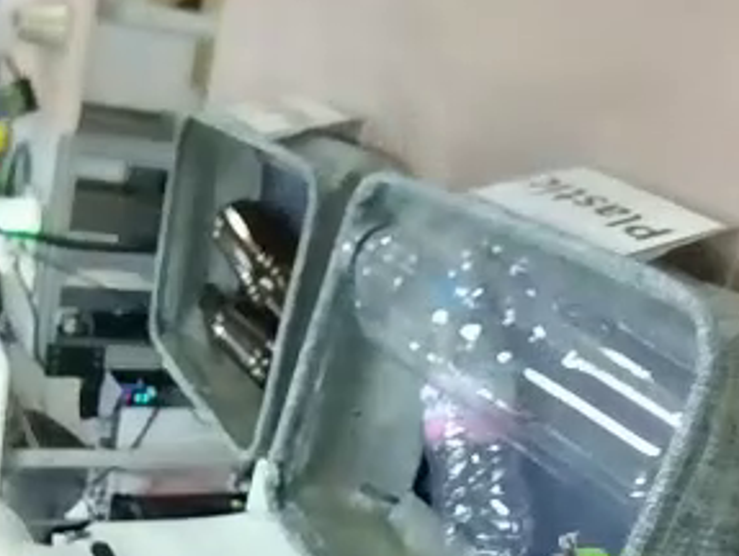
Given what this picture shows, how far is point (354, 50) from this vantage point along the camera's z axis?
72.9cm

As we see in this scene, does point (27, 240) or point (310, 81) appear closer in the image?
point (310, 81)

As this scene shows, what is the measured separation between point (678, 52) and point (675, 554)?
0.25 m

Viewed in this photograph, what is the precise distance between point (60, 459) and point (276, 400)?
6.614 ft

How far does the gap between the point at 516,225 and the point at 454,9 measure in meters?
0.25

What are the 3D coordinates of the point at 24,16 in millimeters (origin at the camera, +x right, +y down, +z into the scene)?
(-855, -677, 2211)

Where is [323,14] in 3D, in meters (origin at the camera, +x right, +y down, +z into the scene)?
(-0.036, -0.224, 0.776)

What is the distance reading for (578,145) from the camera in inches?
20.33

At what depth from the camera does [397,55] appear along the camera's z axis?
0.68 meters

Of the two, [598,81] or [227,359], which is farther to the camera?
[227,359]

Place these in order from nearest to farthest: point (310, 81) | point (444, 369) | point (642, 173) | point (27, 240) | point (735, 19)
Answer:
point (735, 19) → point (642, 173) → point (444, 369) → point (310, 81) → point (27, 240)

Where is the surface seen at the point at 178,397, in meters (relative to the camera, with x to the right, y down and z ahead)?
(-0.528, 0.331, 2.559)

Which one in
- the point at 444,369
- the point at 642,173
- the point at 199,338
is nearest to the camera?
the point at 642,173

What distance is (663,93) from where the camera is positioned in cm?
46.4

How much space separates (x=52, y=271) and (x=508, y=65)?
179.1 centimetres

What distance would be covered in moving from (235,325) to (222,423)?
12.4 cm

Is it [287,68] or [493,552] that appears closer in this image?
[493,552]

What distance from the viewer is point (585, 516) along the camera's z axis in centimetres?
46.4

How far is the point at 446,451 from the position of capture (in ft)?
1.69

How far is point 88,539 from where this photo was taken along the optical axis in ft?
2.91

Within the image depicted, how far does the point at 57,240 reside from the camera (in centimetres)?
214.5

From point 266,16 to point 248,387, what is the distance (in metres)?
0.35

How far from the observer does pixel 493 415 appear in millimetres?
510
